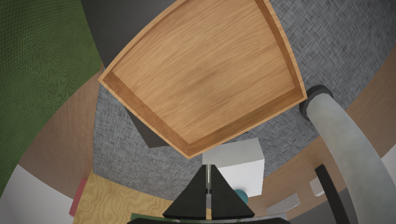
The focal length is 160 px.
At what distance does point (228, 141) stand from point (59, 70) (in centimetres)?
71.8

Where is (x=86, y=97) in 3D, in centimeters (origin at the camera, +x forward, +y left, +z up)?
(108.8, 90.2, 12.8)

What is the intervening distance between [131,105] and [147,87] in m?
0.04

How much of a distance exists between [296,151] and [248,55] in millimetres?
332

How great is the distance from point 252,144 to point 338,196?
1.97 m

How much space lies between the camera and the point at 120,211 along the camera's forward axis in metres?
0.46

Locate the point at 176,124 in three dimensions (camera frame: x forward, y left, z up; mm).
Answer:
(340, 46, -26)

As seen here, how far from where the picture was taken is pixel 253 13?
0.674ft

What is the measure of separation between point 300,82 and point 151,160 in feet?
1.33

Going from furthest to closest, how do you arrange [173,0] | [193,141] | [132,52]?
[193,141]
[132,52]
[173,0]

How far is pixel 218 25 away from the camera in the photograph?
222mm

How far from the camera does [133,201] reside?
513 millimetres

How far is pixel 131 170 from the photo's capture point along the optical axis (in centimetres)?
46.4

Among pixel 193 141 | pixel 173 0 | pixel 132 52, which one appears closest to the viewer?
pixel 173 0

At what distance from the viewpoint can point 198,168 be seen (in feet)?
1.45

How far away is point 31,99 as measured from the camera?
1.188 ft

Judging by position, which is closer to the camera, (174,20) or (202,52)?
(174,20)

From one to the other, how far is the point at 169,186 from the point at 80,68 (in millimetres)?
738

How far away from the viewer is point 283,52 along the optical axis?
0.23 m

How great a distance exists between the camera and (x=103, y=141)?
1.268 feet

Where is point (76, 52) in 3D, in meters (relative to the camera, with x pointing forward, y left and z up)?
(0.560, 0.567, 0.277)
